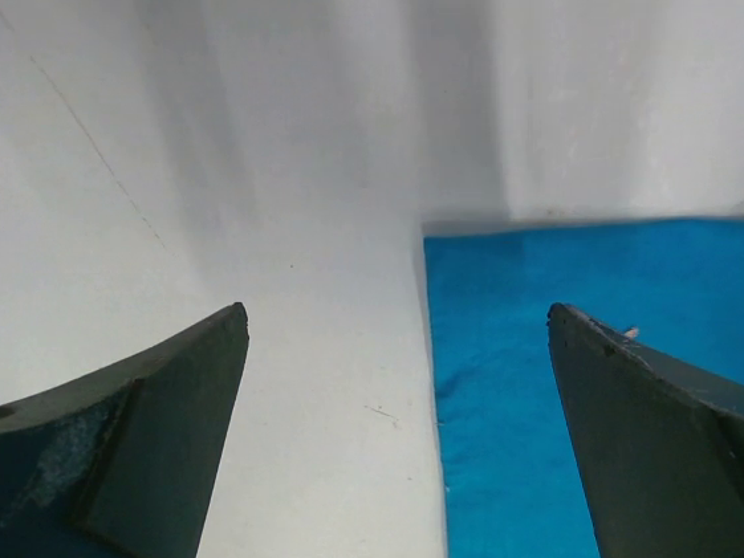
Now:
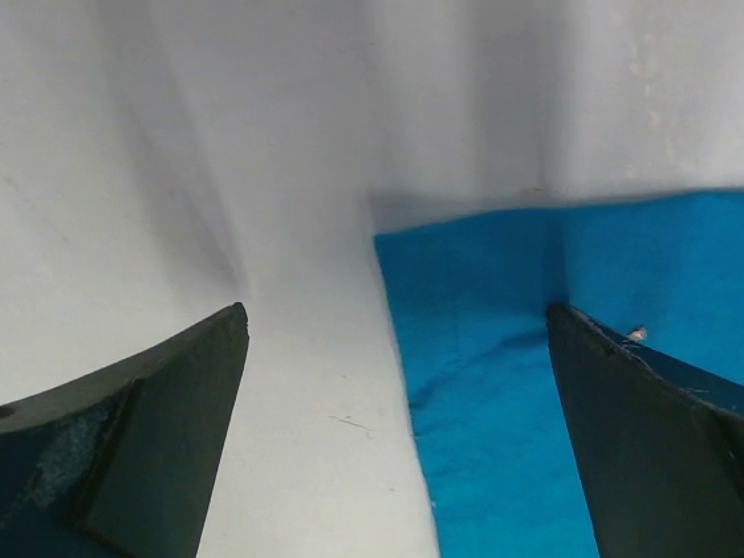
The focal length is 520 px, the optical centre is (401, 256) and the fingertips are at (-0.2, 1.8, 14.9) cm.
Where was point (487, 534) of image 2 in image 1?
[492, 522]
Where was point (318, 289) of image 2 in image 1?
[368, 289]
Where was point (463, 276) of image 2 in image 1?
[491, 280]
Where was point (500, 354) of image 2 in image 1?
[517, 349]
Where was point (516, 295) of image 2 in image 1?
[534, 298]
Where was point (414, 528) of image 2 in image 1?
[426, 516]
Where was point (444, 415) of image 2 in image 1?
[465, 405]
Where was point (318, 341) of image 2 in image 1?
[361, 335]
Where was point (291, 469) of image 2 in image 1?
[320, 457]
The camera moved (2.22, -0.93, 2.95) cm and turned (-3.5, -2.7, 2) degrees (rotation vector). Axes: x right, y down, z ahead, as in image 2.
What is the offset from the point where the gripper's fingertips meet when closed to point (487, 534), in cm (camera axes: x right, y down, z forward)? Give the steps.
Match in image 1: (492, 522)
Lens distortion: small
With the camera's turn undone = (492, 522) rotated by (3.5, 2.7, -2) degrees = (523, 482)
Disparity in y = 482 - 534 = -52 px
Pixels from centre = 482 - 256 = 226 px
Depth = (focal length * move down - pixels from centre * move ahead) / disparity = (520 * (-0.93) - 226 * 2.95) / (-52) = (-483.6 - 666.7) / (-52) = -1150.3 / (-52) = 22.1 cm
Right of the camera ~ 3.7 cm
Down from the camera ~ 12.0 cm
From the fingertips = (right, down, depth) - fingertips = (3.7, 12.0, 22.1) - (-0.2, 1.8, 14.9) = (3.9, 10.2, 7.2) cm
Is that point where the fingertips would close? no
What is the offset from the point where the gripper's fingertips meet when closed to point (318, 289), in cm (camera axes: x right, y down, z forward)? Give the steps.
Match in image 1: (368, 289)
Lens distortion: small
With the camera's turn undone = (368, 289) rotated by (3.5, 2.7, -2) degrees = (393, 258)
Disparity in x = 393 - 318 = 75 px
Pixels from centre = 393 - 401 = -8 px
Depth = (focal length * move right - pixels from centre * move ahead) / disparity = (520 * 2.22 - (-8) * 2.95) / 75 = (1154.4 - (-23.6)) / 75 = 1178 / 75 = 15.7 cm
Right of the camera = (x - centre x) * depth / focal length = (318 - 401) * 15.7 / 520 = -2.5 cm
Down from the camera = (y - centre y) * depth / focal length = (289 - 256) * 15.7 / 520 = 1.0 cm
From the fingertips = (right, down, depth) - fingertips = (-2.5, 1.0, 15.7) - (-0.2, 1.8, 14.9) = (-2.3, -0.8, 0.8) cm
Is that point where the fingertips would close? maybe
